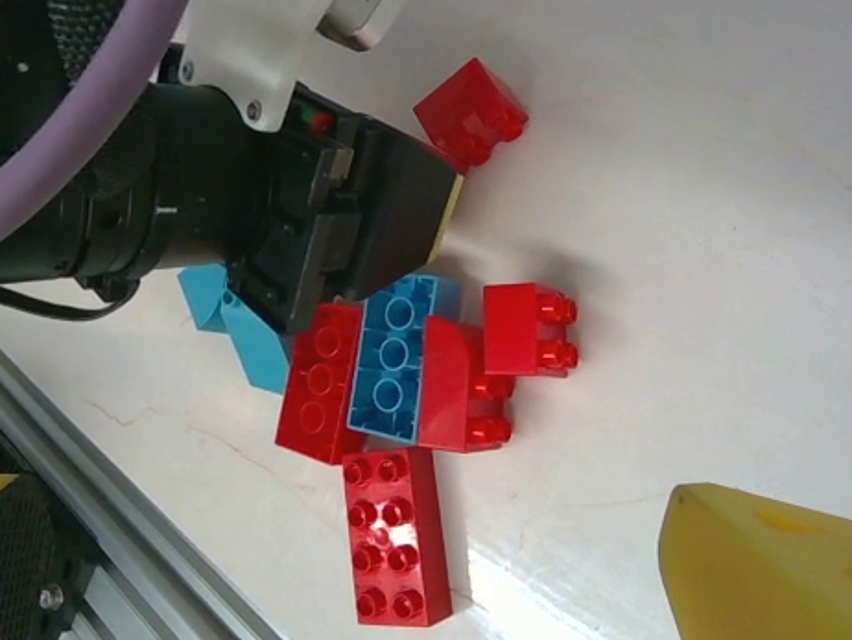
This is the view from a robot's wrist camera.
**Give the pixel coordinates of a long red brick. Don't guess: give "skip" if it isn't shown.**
(397, 533)

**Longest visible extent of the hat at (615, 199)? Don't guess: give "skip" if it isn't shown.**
skip

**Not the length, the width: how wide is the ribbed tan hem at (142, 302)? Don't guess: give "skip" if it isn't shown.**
skip

